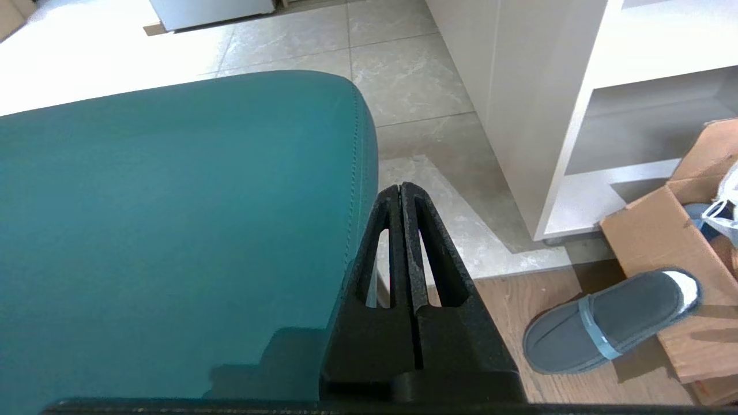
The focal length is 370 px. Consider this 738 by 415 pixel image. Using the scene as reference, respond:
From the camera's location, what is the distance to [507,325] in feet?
2.348

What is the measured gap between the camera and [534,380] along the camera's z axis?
64.2 cm
